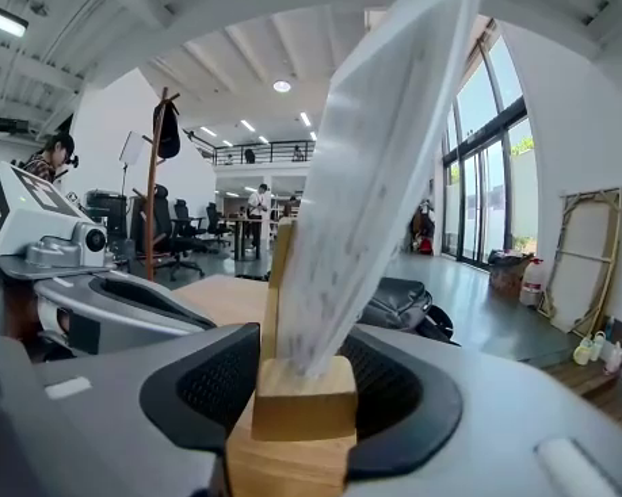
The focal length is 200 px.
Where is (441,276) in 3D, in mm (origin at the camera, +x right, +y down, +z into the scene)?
(2038, 483, 2979)

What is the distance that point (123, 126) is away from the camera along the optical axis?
2.163 m

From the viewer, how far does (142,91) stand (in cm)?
238.1

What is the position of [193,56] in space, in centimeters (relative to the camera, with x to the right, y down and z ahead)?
(-283.3, -459.6, 322.6)

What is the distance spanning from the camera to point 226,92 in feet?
14.942

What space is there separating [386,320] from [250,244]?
409.9 centimetres

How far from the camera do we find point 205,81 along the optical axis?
166.08 inches

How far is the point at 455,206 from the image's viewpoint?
4.141 metres

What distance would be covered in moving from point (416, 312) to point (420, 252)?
5.045 metres

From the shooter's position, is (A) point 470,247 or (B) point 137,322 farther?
(A) point 470,247

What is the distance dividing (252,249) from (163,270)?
83.81 inches

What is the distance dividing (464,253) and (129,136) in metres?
5.941

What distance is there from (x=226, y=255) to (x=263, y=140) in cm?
391.1

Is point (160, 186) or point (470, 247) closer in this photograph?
point (160, 186)

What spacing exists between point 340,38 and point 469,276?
5.263 metres

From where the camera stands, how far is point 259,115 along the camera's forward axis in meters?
5.070

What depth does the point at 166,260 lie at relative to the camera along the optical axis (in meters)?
2.393

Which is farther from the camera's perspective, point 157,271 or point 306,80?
point 306,80

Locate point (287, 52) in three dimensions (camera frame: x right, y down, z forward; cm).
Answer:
(-47.6, -452.8, 348.9)

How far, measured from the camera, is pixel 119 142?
214.8cm

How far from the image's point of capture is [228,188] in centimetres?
563.1

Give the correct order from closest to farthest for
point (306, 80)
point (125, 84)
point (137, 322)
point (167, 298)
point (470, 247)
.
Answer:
point (137, 322) → point (167, 298) → point (125, 84) → point (470, 247) → point (306, 80)

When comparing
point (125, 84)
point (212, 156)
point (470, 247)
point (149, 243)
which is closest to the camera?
point (149, 243)
